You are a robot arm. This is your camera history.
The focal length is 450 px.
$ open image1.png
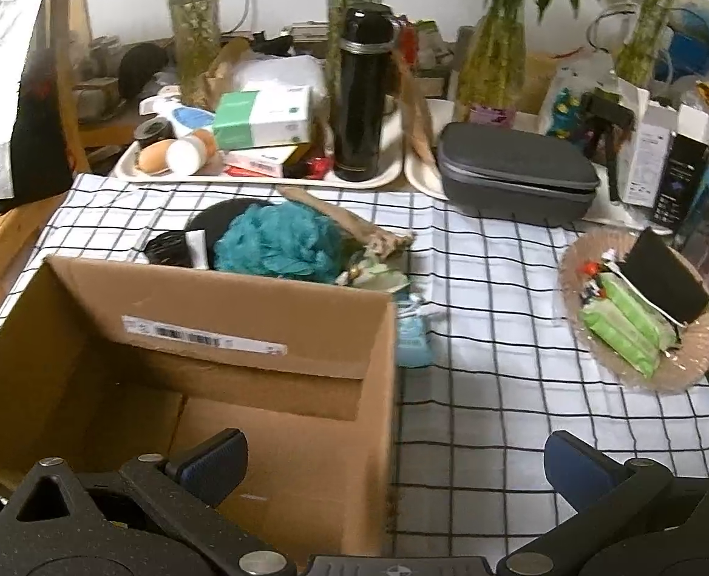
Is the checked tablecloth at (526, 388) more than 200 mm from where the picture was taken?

yes

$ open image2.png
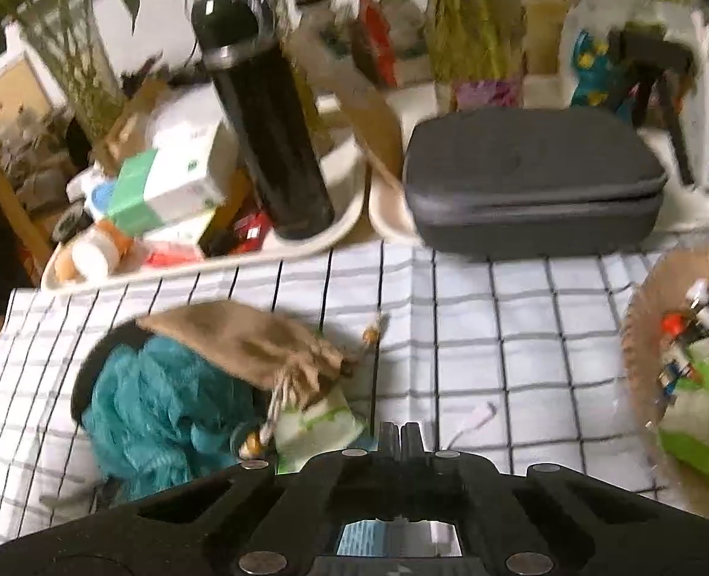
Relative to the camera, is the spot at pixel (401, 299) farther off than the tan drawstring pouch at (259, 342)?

yes

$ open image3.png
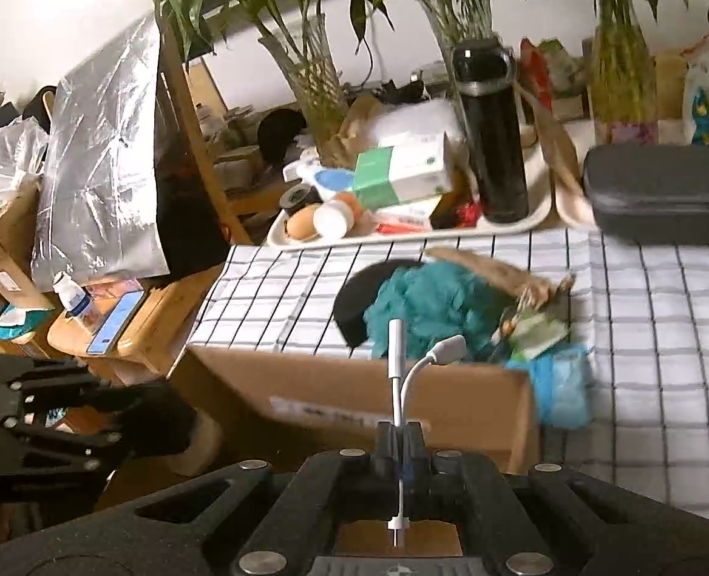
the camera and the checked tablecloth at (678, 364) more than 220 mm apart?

yes

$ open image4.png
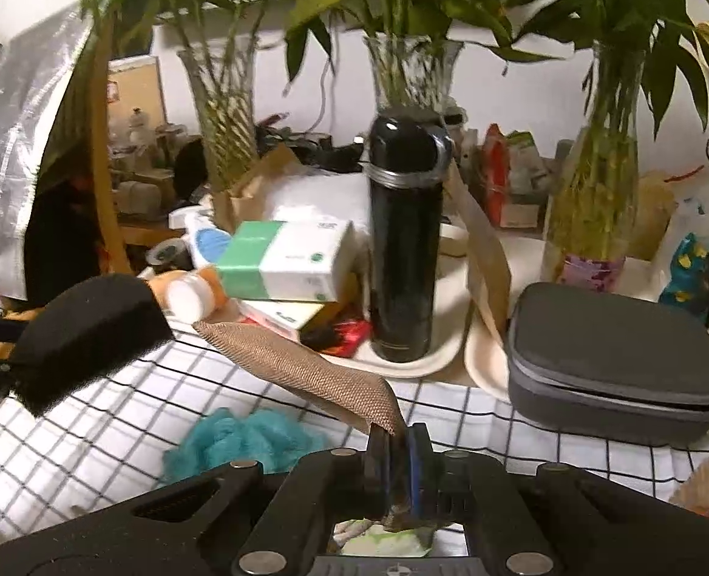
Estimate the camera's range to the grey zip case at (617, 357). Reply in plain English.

It's about 328 mm away.

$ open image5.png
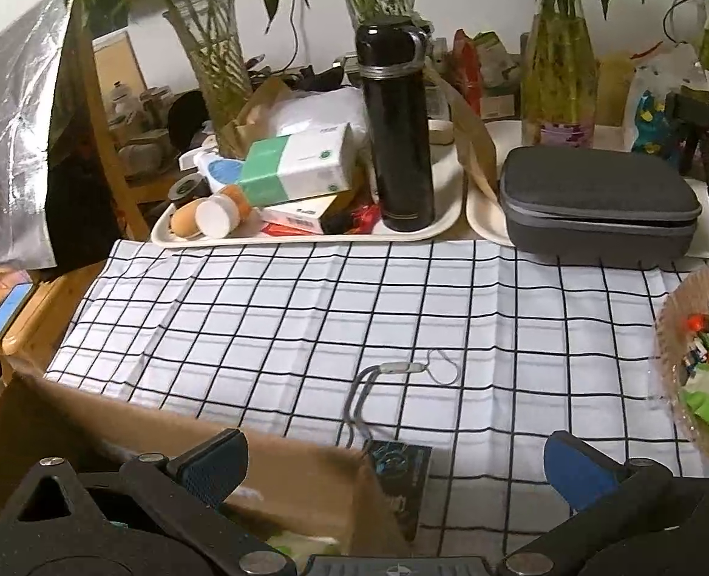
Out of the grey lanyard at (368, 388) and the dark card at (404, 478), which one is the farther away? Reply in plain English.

The grey lanyard is further away.

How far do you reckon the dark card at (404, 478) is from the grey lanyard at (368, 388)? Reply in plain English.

103 mm or so.

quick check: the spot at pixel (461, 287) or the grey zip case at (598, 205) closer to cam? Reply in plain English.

Going with the grey zip case at (598, 205).

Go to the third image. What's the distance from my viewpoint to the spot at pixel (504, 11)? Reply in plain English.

It's 888 mm away.

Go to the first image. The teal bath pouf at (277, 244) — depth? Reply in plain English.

407 mm from the camera.

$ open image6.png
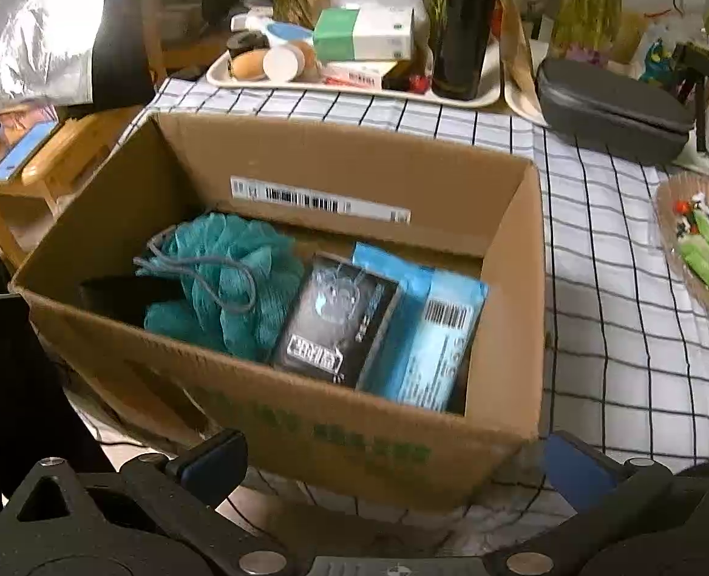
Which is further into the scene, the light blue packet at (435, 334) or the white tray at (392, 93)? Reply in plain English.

The white tray is farther.

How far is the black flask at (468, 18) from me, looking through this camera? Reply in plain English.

479 mm, roughly.

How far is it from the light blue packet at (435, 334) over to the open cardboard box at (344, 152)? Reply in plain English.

Roughly 122 mm in a straight line.

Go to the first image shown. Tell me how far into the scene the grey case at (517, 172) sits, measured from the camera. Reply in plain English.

511 mm, roughly.

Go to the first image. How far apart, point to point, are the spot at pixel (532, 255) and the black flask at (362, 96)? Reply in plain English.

roughly 285 mm

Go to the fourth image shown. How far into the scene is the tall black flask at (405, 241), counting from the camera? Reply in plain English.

Close to 379 mm.

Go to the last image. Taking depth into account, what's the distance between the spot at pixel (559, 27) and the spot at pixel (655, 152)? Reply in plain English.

Around 277 mm.

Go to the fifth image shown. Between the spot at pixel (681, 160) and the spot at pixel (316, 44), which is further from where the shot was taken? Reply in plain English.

The spot at pixel (316, 44) is the farther one.

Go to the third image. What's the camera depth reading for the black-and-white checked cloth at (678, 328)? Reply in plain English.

Looks like 370 mm.

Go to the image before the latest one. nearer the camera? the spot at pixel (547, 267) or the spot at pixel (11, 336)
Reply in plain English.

The spot at pixel (547, 267) is nearer the lens.

